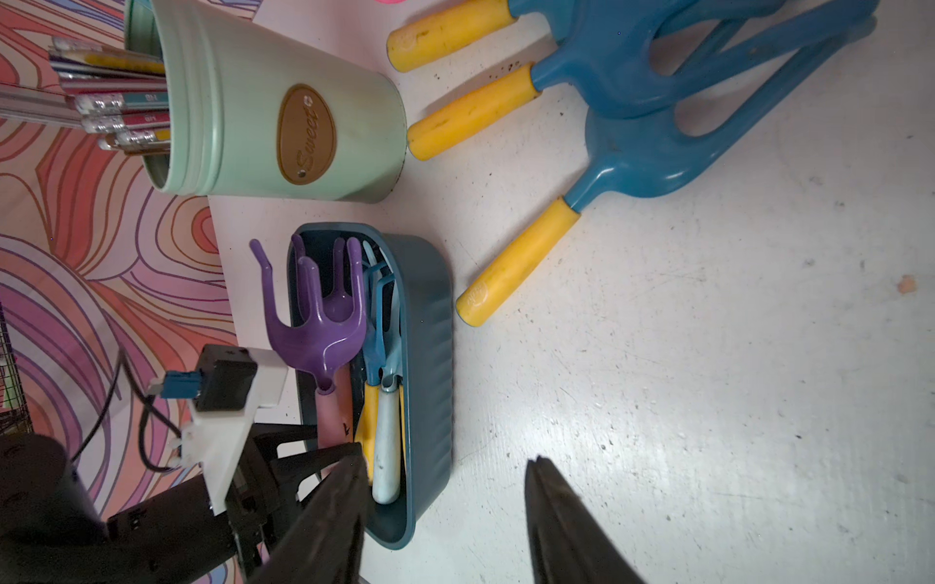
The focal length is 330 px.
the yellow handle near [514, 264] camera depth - 0.208 meters.
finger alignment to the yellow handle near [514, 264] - Right by 0.037 meters, then up by 0.009 meters.
